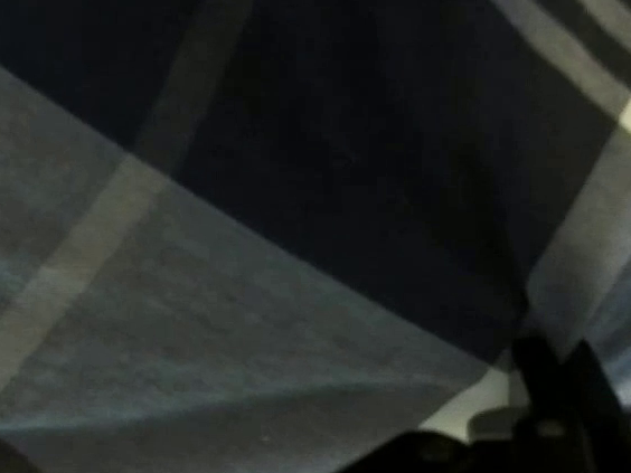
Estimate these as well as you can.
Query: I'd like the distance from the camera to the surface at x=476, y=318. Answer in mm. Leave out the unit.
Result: 161
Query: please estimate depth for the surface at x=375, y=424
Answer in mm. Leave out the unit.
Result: 168
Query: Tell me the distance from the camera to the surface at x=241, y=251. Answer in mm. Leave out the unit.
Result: 158
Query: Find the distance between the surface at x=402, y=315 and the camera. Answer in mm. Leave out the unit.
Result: 162
